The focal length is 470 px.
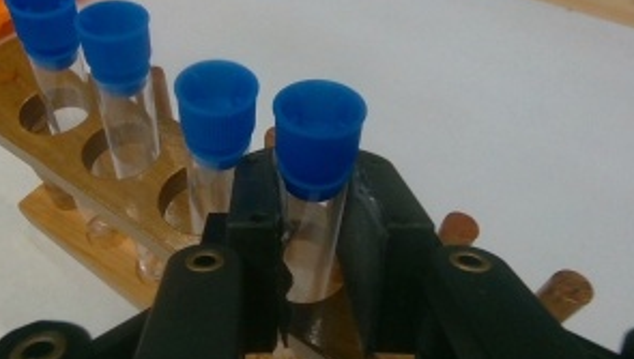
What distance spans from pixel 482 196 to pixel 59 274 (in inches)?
7.81

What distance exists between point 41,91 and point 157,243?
5.6 centimetres

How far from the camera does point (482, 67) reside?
0.296 meters

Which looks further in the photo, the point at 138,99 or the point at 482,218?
the point at 482,218

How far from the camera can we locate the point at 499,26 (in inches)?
12.75

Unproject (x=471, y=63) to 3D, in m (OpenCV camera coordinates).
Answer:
(0.095, -0.072, 0.299)

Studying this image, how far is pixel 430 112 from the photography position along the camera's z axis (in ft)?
0.882

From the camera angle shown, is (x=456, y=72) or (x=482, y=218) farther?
(x=456, y=72)

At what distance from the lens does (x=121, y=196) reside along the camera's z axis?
119 millimetres

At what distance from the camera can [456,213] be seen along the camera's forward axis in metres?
0.135

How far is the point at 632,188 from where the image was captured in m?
0.245

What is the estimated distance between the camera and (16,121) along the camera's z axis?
132 millimetres

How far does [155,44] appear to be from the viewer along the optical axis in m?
0.294

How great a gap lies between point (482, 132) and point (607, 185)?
2.45 inches

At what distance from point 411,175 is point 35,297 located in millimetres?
182

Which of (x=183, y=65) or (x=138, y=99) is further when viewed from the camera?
(x=183, y=65)

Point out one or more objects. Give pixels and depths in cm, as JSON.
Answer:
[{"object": "wooden rack", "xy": [24, 106], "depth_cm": 13.6}]

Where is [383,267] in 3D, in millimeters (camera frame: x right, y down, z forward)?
(10, 14, 75)
